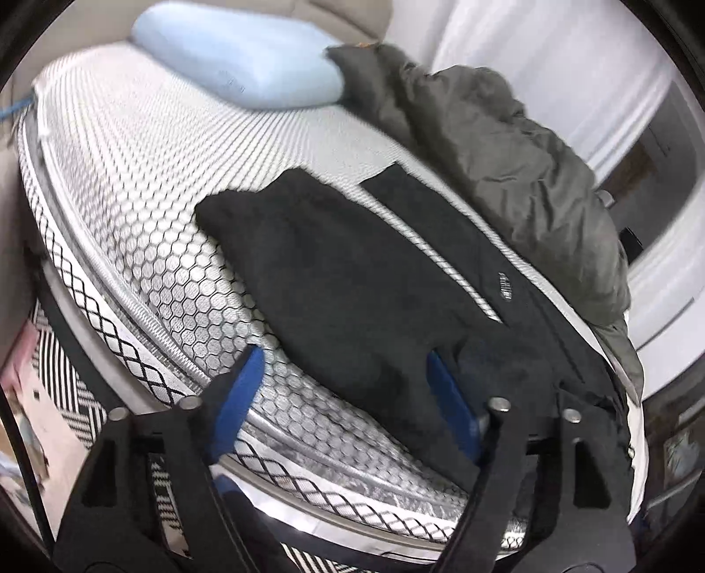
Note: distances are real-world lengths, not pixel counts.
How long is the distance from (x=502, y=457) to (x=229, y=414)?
8.2 centimetres

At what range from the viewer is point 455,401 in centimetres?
8.3

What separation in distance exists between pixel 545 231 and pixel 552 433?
0.635 m

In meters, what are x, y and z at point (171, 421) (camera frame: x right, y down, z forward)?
(-0.053, 0.042, 0.061)

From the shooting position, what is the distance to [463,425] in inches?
2.89

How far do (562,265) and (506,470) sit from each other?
0.672 metres

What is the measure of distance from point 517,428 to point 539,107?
1.982m

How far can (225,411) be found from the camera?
72 millimetres

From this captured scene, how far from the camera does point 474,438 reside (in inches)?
2.58

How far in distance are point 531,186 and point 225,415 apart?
72.2 cm

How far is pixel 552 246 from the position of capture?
1.666 feet

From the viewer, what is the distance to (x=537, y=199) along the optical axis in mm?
521

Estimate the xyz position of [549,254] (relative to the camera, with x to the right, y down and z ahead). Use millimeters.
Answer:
(479, -65, 511)

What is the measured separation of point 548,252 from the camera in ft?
1.675

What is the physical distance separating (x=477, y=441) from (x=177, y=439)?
0.086 m

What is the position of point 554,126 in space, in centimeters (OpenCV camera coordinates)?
(136.1, -102.6, 116.6)

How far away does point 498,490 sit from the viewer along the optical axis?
0.041 meters

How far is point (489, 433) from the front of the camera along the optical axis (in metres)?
0.065
